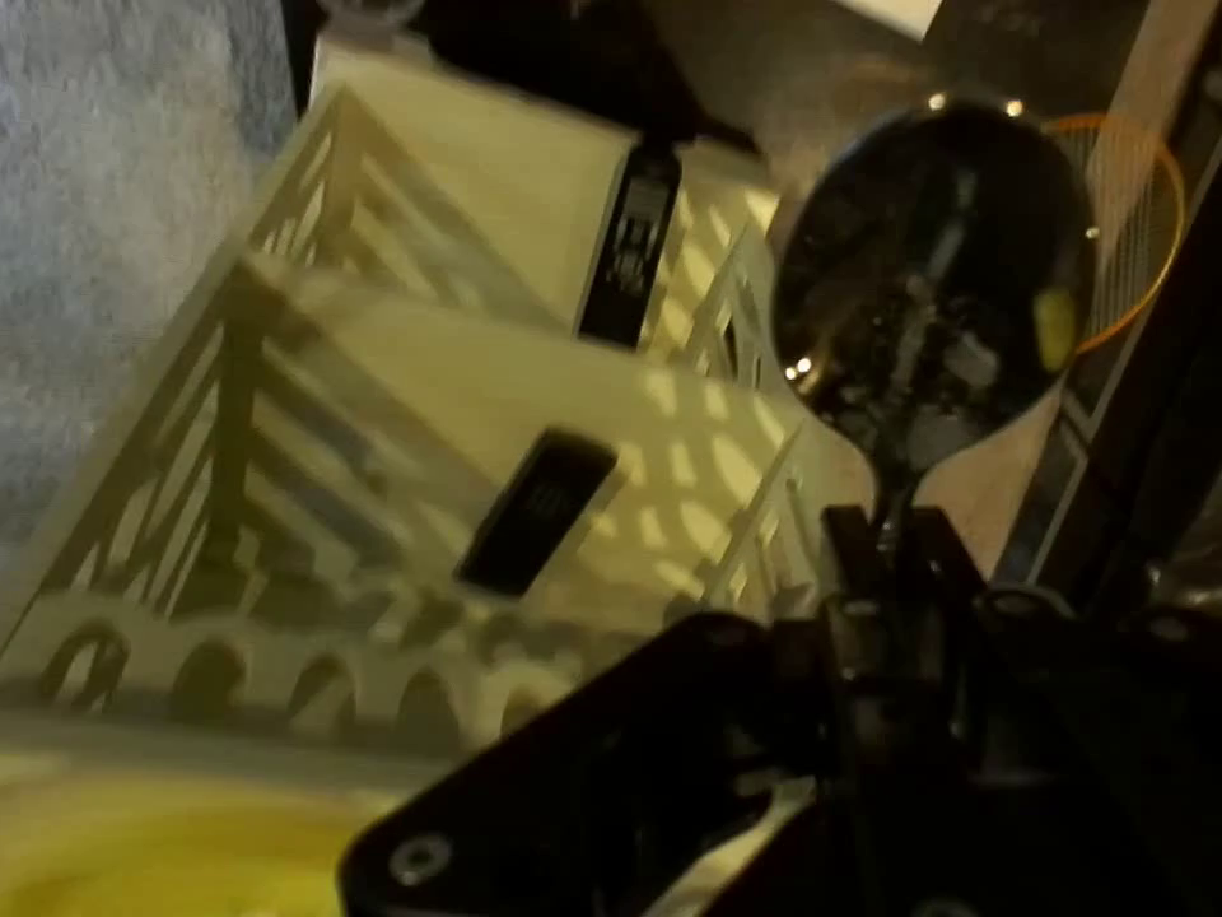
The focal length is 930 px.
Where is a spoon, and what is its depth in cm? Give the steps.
Position in the image: (936, 259)
Edge pixels: (810, 410), (1061, 154)
Span in pixels = sqrt((1061 - 810)^2 + (410 - 154)^2) = 359 px
Physical span: about 4.8 cm
Distance from the camera = focal length * physical span / span in pixels = 930 * 4.8 / 359 = 12.4 cm
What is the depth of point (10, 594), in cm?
34.2
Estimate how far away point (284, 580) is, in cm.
67.8
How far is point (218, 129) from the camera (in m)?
1.261
